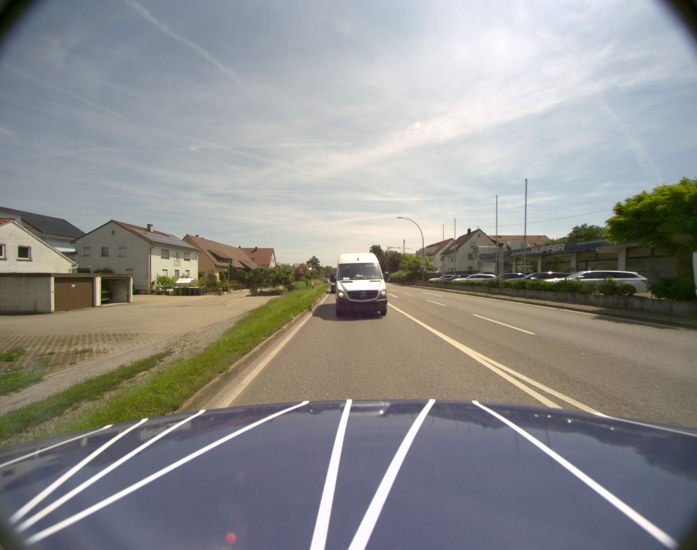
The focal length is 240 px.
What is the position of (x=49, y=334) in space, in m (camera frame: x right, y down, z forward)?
(-11.93, 2.24, 9.72)

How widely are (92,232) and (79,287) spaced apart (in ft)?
64.3

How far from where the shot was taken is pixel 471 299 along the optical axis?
1574 cm

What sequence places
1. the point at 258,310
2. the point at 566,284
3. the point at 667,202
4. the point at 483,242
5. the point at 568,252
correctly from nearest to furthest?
the point at 667,202
the point at 566,284
the point at 258,310
the point at 568,252
the point at 483,242

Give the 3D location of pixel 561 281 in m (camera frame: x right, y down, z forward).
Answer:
(10.11, 0.17, 11.71)

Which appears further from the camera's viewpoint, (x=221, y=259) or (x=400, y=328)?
(x=221, y=259)

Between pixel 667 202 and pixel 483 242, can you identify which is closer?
pixel 667 202

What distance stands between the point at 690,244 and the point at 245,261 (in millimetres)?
66801

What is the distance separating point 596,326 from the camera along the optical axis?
7.22m

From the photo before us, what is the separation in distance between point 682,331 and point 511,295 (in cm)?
917

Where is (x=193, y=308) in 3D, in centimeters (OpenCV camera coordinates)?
(-1184, 230, 1850)

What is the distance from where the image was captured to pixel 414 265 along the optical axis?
124 ft

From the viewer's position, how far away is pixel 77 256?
3048 centimetres

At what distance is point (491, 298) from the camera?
49.8 feet

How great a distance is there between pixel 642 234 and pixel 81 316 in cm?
2703

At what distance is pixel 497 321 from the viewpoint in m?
8.53

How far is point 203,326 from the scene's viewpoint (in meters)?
10.7

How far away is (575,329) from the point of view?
7.02 m

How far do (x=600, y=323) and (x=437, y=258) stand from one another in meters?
71.2

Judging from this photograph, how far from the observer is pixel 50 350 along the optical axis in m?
7.44

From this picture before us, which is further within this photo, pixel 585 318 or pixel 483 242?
pixel 483 242

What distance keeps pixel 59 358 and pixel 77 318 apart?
35.8 ft

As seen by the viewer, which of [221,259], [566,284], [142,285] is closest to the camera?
[566,284]
